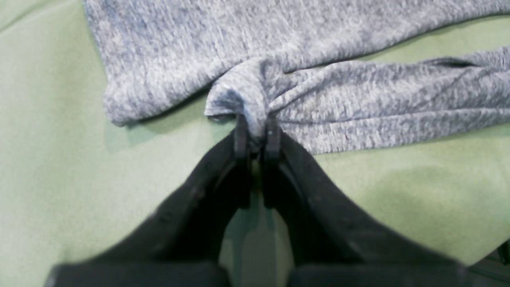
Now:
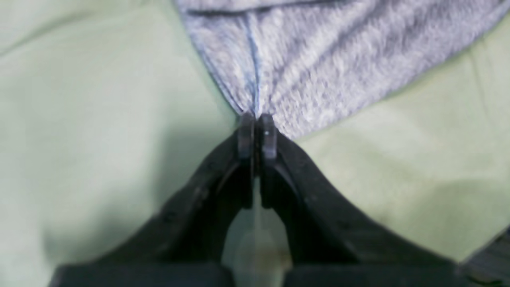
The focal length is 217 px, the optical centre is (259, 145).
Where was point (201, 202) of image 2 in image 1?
on the gripper
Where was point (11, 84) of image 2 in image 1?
out of view
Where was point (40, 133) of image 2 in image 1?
out of view
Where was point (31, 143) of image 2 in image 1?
out of view
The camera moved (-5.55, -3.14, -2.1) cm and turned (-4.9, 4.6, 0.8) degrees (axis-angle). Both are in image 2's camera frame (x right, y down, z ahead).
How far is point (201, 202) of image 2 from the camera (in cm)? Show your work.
Same point in image 1: it moves with the camera, so can't triangulate
Depth by eye: about 6.8 cm
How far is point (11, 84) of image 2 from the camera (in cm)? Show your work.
Same point in image 1: out of view, so can't triangulate
Depth by eye: about 11.2 cm
